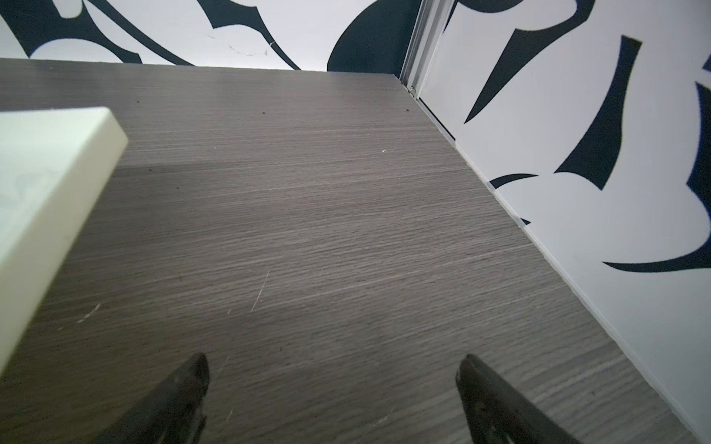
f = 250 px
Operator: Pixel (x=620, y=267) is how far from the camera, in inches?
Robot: 8.8 inches
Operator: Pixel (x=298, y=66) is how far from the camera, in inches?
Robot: 15.5 inches
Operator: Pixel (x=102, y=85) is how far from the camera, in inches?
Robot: 11.4 inches
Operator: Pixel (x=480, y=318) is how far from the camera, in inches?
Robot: 6.9 inches
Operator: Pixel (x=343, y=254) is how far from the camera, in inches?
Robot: 7.4 inches
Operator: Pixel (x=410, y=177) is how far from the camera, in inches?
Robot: 10.3 inches
